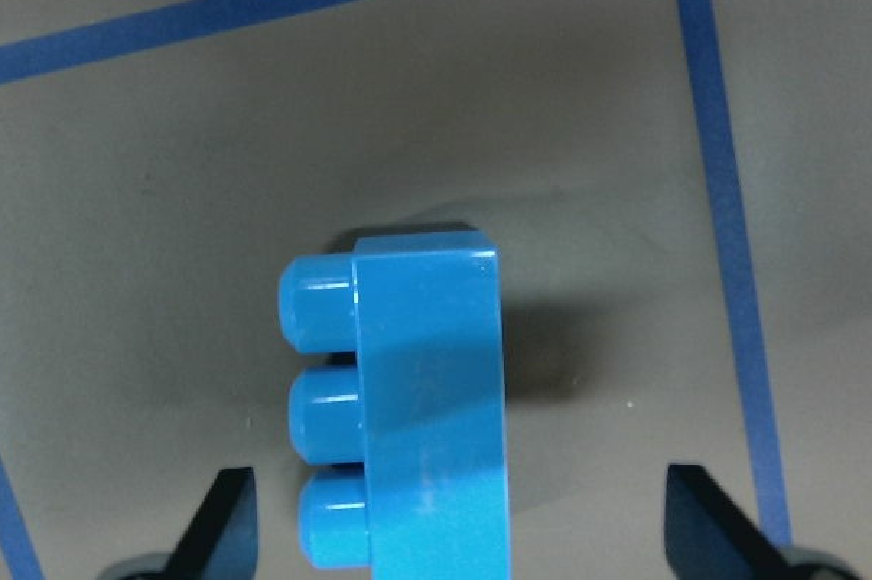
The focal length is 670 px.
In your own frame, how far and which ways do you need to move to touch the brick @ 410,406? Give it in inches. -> Should be 0.5 inches left, 0.4 inches up and 0.7 inches forward.
